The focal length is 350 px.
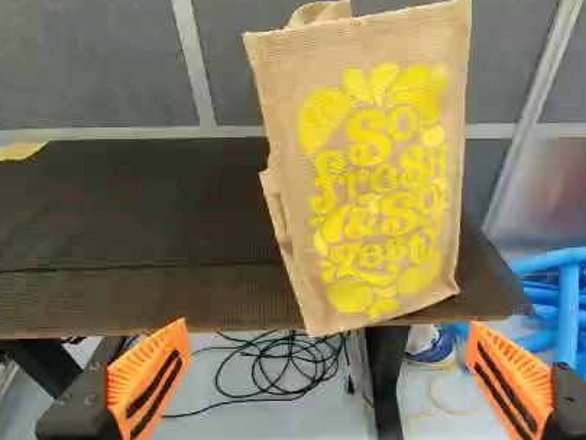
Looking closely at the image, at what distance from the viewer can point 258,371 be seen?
3.538 feet

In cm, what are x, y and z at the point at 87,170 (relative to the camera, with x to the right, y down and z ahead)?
(-47.4, -11.2, 87.2)

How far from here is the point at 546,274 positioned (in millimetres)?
1140

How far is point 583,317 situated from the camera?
0.994m

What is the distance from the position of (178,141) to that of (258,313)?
2.257 feet

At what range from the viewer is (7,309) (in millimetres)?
497

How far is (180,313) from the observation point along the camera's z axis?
18.14 inches

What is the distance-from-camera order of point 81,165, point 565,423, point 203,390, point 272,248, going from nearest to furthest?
point 565,423, point 272,248, point 81,165, point 203,390

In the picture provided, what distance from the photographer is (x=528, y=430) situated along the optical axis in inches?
4.24

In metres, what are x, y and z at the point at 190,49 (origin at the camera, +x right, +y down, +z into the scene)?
(-0.264, -0.442, 0.992)

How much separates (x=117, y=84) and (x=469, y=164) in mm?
1032

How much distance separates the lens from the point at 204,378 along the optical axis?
3.529 feet

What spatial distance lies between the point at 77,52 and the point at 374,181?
1.006 metres

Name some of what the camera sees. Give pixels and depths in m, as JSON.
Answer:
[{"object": "brown paper bag", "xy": [381, 168], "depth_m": 0.350}, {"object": "black table", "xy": [41, 246], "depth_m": 0.614}]

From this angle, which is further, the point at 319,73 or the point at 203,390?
the point at 203,390

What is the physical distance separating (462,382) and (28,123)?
150.9cm

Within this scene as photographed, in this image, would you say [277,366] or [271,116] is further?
[277,366]

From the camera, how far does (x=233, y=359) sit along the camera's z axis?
1.124 meters
